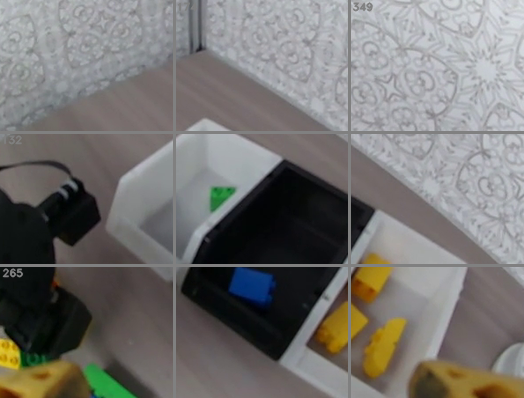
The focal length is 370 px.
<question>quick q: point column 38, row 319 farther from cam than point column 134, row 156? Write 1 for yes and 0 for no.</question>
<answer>0</answer>
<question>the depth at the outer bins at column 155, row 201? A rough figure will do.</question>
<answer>18 inches</answer>
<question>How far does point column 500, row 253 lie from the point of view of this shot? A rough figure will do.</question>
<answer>18 inches</answer>
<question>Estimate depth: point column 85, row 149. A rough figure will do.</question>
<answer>21 inches</answer>
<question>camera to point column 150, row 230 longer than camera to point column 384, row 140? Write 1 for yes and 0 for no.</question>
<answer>0</answer>
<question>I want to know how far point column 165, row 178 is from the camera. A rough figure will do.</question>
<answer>17 inches</answer>
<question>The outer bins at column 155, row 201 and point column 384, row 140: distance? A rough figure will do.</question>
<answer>14 inches</answer>
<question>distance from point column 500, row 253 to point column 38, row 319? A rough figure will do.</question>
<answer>23 inches</answer>
